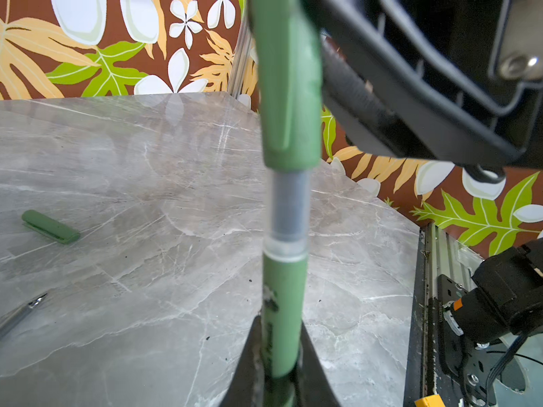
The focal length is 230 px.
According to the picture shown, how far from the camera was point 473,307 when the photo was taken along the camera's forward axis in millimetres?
336

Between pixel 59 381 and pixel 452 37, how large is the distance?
0.309 m

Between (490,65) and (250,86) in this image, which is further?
(250,86)

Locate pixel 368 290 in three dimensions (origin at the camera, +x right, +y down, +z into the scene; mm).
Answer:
(158, 132, 369)

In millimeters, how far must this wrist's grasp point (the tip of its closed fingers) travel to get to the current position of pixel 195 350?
180

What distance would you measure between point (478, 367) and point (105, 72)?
806mm

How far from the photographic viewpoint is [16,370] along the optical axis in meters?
0.183

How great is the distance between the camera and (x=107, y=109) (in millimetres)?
463

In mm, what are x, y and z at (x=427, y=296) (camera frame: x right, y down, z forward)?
(280, 157, 407)

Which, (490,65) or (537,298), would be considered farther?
(537,298)

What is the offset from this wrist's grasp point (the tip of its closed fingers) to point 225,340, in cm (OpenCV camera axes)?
(-5.0, 8.7, 15.3)

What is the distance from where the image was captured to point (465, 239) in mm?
588

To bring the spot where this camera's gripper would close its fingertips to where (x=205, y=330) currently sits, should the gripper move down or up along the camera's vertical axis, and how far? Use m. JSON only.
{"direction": "down", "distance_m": 0.076}

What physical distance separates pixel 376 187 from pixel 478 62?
652mm

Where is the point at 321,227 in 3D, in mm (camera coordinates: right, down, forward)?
(98, 42, 441)

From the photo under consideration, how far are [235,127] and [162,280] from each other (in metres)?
0.438

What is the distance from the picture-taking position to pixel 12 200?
0.272m

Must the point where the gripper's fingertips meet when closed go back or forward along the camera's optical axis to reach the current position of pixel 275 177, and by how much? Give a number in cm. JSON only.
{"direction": "back", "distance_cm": 4.2}

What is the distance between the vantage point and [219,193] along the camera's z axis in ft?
1.327

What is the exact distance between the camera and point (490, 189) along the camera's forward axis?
0.523 meters

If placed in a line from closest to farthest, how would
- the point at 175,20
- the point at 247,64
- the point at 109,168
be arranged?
the point at 109,168, the point at 175,20, the point at 247,64

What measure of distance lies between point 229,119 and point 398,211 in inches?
21.25

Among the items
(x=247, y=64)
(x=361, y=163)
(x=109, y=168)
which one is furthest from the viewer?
(x=247, y=64)

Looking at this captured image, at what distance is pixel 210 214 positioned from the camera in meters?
0.364

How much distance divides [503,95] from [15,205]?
41.5cm

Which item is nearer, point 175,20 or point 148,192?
point 148,192

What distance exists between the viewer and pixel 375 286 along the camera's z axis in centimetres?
38.1
